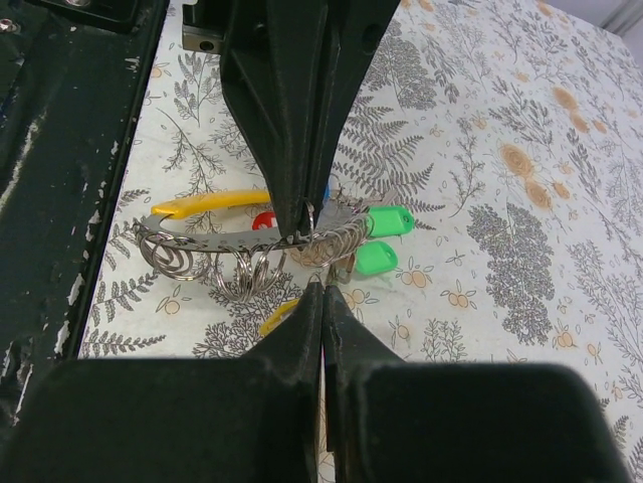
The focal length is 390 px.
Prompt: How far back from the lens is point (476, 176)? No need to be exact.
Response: I'd say 35 cm.

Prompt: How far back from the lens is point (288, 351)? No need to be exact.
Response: I'd say 8 cm.

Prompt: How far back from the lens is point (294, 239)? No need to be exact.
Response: I'd say 17 cm.

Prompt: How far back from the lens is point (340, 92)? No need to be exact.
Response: I'd say 14 cm.

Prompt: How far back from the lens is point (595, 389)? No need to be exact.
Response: I'd say 28 cm.

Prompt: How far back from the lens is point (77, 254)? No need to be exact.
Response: I'd say 20 cm.

